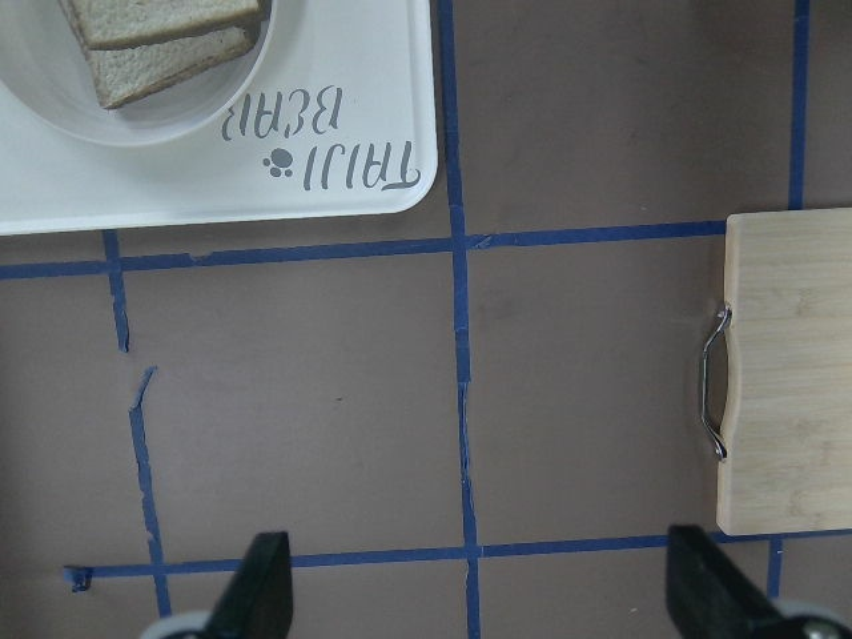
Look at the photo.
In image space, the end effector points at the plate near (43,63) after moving up.
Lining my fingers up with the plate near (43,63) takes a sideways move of 27 cm to the left.
